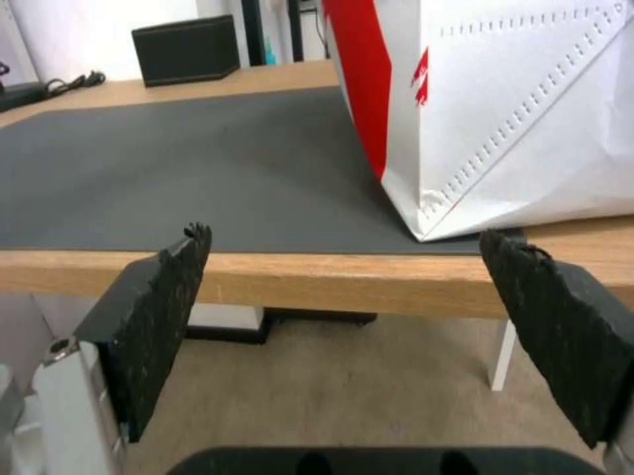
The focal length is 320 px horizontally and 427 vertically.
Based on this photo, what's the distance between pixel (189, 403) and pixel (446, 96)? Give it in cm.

114.1 cm or so.

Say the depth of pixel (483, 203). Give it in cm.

About 21.6 cm.

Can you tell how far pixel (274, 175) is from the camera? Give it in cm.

It's 32.6 cm away.

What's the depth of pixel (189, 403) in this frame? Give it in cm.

Around 108.9 cm.

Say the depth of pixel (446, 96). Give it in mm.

Roughly 195 mm.

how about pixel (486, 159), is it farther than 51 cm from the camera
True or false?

False.

